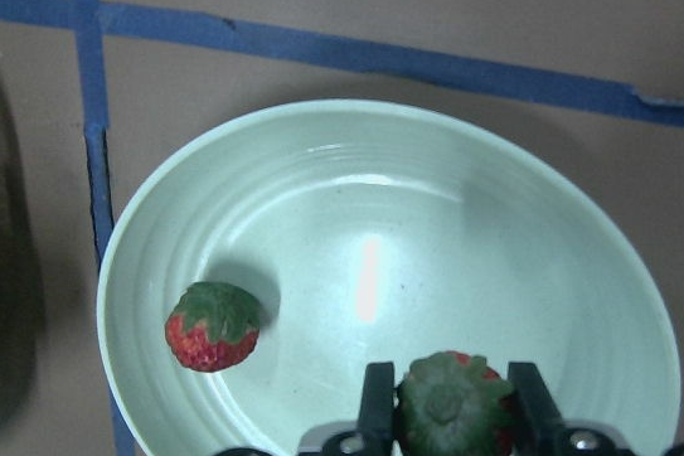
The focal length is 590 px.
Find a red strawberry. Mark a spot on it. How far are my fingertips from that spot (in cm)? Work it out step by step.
Where the fingertips would meet: pixel (453, 396), depth ≈ 15.9 cm
Red strawberry: pixel (212, 325), depth ≈ 19.7 cm
Ahead = object depth − fingertip depth = 19.7 − 15.9 = 3.8 cm
Right of the fingertips ≈ -7.8 cm
Down from the fingertips ≈ -1.5 cm
Distance = √(ahead² + right² + down²) = √(3.8² + (-7.8)² + (-1.5)²) = 8.8 cm
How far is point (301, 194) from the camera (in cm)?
19.1
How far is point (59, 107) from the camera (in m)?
0.207
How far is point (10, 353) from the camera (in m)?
0.261
